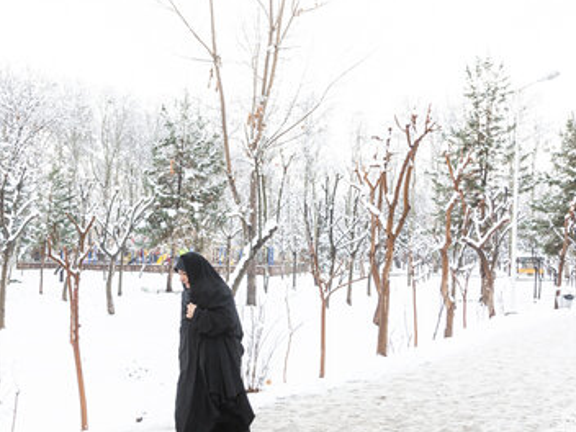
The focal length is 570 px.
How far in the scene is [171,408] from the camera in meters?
9.18

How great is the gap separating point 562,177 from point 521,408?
31684mm

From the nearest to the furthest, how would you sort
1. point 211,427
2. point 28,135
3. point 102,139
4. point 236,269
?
point 211,427 → point 236,269 → point 28,135 → point 102,139

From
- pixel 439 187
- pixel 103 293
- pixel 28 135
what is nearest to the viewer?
pixel 28 135

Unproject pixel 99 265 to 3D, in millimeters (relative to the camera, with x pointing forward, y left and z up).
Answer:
(41516, 14258, -3760)

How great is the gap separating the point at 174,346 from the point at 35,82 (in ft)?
39.9

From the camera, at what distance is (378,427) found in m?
6.07

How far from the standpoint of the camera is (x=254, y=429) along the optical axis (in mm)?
6143

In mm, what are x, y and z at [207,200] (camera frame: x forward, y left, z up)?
(30312, 4405, 818)

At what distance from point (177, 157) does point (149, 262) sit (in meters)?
11.6

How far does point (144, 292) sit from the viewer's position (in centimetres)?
2975

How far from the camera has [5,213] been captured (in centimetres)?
1986

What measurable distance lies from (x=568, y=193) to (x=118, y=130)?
29598 millimetres

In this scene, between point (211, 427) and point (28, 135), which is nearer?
point (211, 427)

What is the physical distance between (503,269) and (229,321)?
1654 inches

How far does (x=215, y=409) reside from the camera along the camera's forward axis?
4440 mm

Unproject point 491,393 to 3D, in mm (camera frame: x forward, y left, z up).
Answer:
(7993, -2751, -2432)

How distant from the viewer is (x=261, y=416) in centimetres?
681

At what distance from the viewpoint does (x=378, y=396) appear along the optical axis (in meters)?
7.84

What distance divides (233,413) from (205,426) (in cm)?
25

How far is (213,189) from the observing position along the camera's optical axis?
3012 centimetres

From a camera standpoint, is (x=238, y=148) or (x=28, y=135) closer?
(x=238, y=148)

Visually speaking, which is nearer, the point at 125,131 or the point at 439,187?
the point at 439,187
